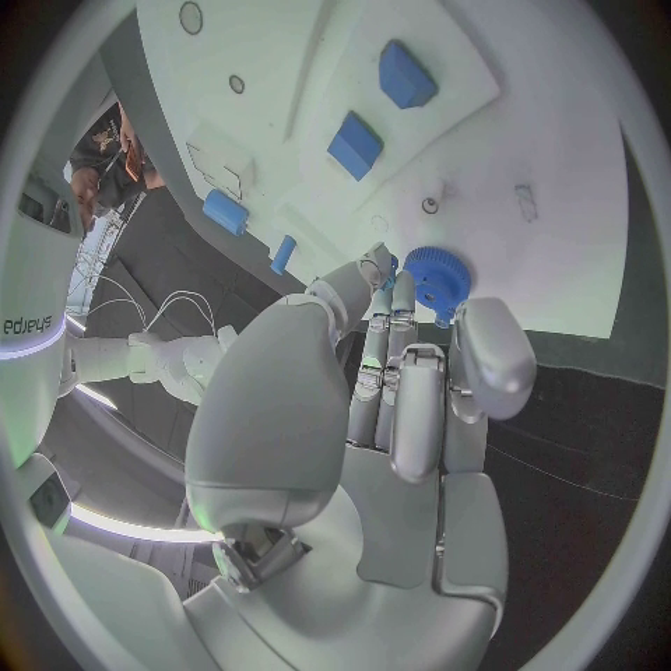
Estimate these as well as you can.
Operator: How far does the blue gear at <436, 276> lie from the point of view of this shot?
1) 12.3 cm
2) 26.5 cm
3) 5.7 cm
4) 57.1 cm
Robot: 1)
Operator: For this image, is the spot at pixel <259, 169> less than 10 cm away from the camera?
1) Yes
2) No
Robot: 2)
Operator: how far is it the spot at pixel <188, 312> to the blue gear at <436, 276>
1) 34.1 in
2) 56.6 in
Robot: 2)
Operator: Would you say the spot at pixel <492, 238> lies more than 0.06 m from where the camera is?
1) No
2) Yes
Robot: 2)
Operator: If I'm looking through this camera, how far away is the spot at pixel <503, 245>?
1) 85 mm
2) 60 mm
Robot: 1)
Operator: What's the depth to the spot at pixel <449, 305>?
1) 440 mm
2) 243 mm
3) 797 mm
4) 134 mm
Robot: 4)
